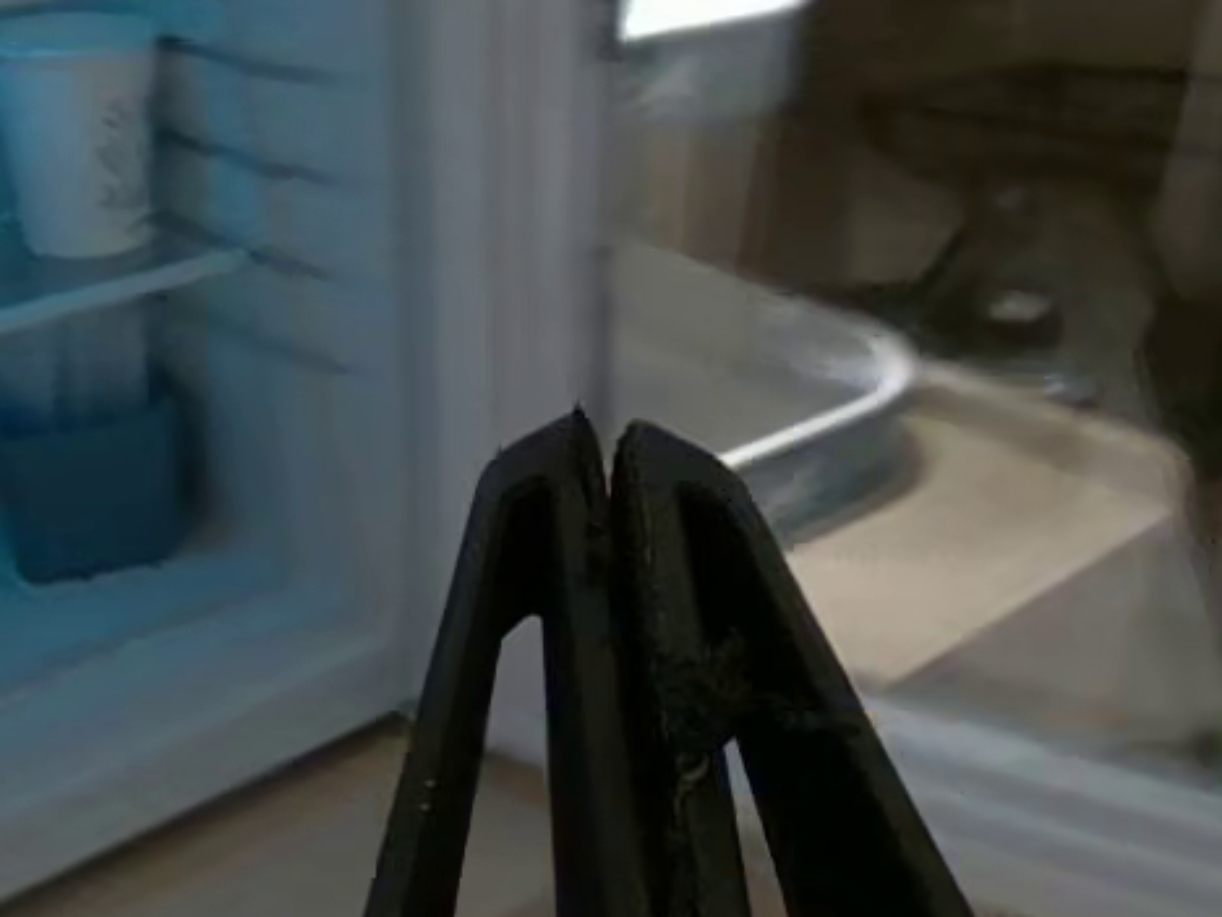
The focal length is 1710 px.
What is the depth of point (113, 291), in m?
0.683
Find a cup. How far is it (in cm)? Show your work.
Location: (71, 58)
Edge pixels: (1, 134), (150, 134)
Size in the image = 150 - 1 = 149 px
Real size ≈ 5.9 cm
Distance = focal length · real size / size in the image = 1710 · 5.9 / 149 = 67.7 cm
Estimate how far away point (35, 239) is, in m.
0.711
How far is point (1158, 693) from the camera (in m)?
0.598
